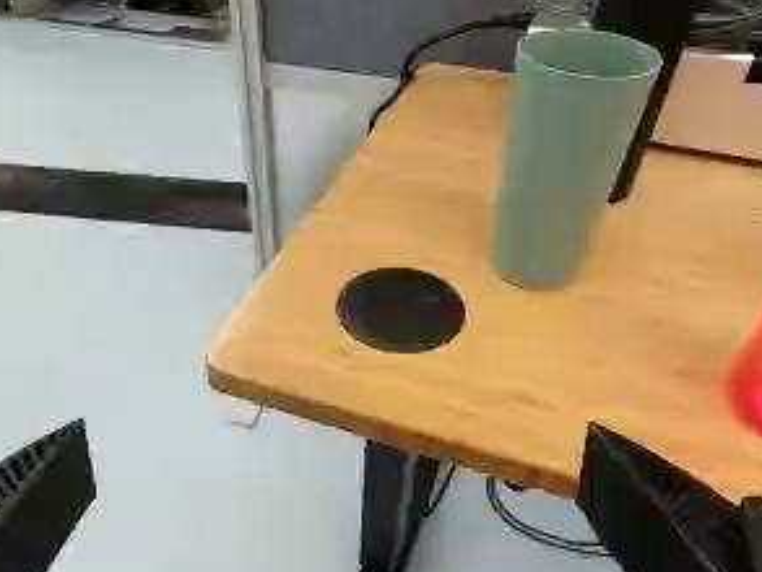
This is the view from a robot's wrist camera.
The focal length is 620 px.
Compared with 20 cm, is the green cup at (583, 81) wider?
(A) No
(B) Yes
Answer: A
Find the green cup at (583, 81) in the image. Is the round black disc at (399, 310) to the right or left of it?
(A) right
(B) left
Answer: B
In the wrist camera image, which vertical direction is the green cup at (583, 81) from the round black disc at (399, 310)? Select down or up.
(A) down
(B) up
Answer: B
Is the round black disc at (399, 310) more than 4.6 cm wide from edge to edge?
(A) No
(B) Yes
Answer: B
